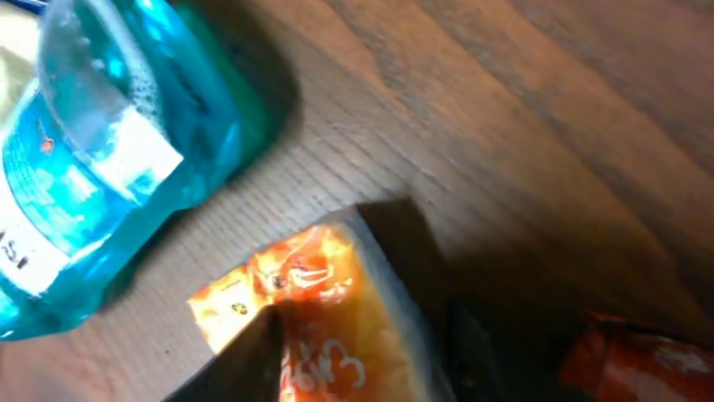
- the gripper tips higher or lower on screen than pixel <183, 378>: higher
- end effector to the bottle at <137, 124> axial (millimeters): 18
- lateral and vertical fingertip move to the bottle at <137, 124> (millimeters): 54 to the left / 51 up
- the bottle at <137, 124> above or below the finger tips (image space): above
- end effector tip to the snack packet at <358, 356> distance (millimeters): 16
